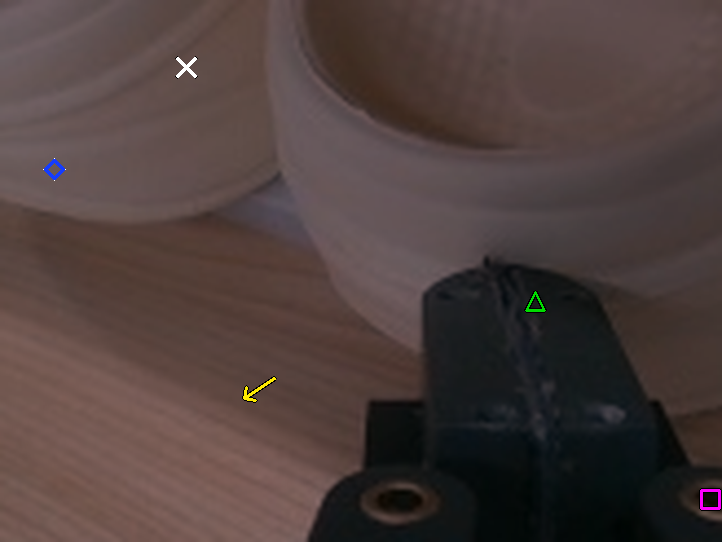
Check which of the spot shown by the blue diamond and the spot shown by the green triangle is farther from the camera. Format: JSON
{"value": "spot shown by the blue diamond"}
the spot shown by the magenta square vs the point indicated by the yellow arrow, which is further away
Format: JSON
{"value": "point indicated by the yellow arrow"}
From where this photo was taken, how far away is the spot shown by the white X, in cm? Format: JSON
{"value_cm": 14.7}
